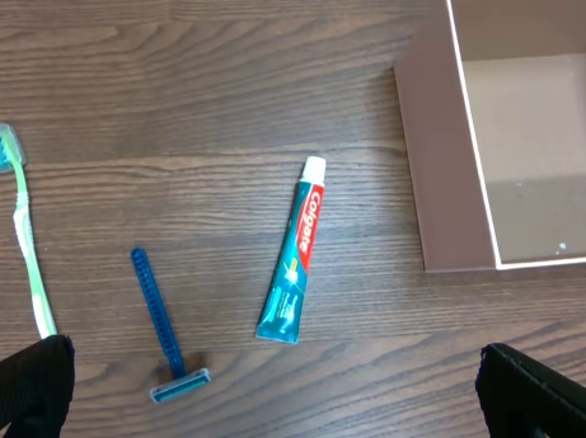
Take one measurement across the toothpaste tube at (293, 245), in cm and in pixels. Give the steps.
Actual span ≈ 14.4 cm
Edge pixels: (276, 339), (309, 157)
Span in pixels = √((309 - 276)² + (339 - 157)²) = 185 px
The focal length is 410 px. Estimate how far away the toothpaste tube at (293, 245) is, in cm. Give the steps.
Depth = focal length · actual span / span in pixels = 410 · 14.4 / 185 = 31.9 cm
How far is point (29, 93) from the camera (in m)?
0.347
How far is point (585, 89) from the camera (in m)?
0.372
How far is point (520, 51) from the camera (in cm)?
36.1
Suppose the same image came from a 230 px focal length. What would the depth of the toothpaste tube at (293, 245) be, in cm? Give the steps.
Depth = focal length · actual span / span in pixels = 230 · 14.4 / 185 = 17.9 cm
